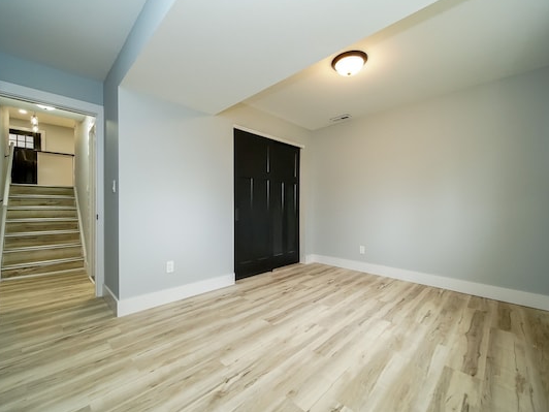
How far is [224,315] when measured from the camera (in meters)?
2.29

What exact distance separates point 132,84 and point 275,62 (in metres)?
1.39

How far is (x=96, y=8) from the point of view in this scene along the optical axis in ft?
5.60

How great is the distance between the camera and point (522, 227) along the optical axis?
2.60 m

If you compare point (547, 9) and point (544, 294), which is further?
point (544, 294)

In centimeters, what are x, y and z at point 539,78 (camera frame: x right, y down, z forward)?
(269, -129, 250)

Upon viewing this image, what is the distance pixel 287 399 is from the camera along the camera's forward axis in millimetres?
1303

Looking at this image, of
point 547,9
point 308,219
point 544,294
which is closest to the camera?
point 547,9

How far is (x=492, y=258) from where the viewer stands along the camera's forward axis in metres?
2.76

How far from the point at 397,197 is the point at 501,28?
6.57 feet

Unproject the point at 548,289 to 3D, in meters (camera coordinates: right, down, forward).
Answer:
(2.76, 0.84, 2.48)

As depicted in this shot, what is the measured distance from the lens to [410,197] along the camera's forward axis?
3358 millimetres

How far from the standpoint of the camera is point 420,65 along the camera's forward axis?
2.42 m

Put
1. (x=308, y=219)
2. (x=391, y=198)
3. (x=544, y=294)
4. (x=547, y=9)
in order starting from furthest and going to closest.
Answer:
(x=308, y=219)
(x=391, y=198)
(x=544, y=294)
(x=547, y=9)

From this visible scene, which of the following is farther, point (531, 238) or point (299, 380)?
point (531, 238)

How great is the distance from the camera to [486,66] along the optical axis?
2453 millimetres

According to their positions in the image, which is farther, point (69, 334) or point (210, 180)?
point (210, 180)

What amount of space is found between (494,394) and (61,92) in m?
4.24

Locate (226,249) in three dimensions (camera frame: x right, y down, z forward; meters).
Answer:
(-0.64, 0.58, 3.16)

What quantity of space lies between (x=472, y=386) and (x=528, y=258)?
1.96 meters

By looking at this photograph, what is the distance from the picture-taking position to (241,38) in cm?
162

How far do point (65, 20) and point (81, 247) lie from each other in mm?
3700

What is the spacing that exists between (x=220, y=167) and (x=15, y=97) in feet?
6.61
